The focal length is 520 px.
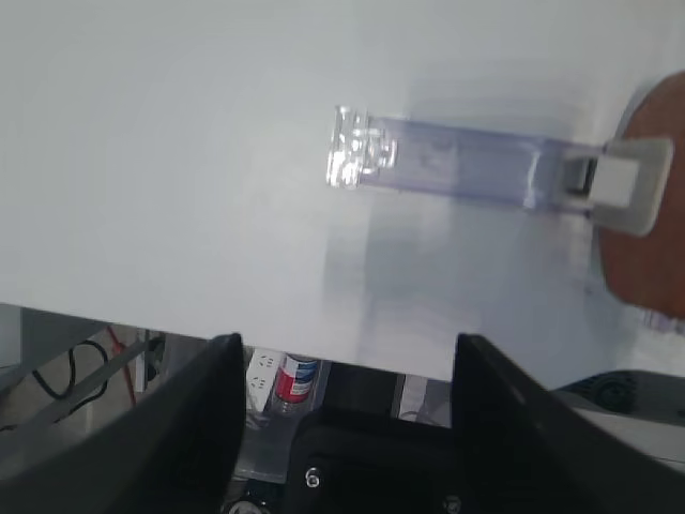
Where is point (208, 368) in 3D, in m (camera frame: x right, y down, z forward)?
(-0.025, 0.025, 0.097)

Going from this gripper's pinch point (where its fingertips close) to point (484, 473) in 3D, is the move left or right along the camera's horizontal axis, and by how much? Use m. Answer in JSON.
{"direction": "right", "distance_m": 0.025}

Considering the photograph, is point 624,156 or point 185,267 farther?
point 185,267

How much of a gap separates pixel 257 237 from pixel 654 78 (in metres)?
0.20

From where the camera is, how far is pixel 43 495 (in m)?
0.06

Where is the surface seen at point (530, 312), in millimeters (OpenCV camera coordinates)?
(92, 39, 260)

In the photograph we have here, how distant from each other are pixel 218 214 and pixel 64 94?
0.317 feet

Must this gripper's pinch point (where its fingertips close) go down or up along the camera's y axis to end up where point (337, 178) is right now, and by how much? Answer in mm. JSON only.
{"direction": "up", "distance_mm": 55}

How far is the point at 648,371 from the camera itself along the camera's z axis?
0.26 m

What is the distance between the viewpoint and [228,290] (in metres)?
0.27

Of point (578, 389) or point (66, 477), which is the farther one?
point (578, 389)

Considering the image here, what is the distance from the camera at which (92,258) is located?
280mm

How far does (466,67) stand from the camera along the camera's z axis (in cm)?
24.7

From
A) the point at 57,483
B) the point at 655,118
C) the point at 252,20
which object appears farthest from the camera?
the point at 252,20

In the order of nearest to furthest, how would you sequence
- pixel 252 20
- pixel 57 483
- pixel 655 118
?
pixel 57 483 → pixel 655 118 → pixel 252 20

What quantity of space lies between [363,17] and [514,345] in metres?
0.18

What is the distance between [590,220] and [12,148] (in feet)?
0.96

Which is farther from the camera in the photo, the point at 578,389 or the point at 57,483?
the point at 578,389

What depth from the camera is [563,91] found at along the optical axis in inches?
9.65

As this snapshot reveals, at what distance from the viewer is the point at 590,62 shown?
0.24 meters

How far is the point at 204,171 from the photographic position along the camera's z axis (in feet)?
0.87

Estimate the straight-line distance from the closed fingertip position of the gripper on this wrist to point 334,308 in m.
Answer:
0.15

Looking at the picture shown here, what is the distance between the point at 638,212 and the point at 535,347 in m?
0.09

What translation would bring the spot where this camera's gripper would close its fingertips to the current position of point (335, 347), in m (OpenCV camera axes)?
(-0.005, 0.032, 0.152)

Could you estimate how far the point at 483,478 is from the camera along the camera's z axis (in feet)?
0.32

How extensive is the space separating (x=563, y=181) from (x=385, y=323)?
110mm

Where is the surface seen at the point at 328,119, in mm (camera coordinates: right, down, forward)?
(-8, -55, 256)
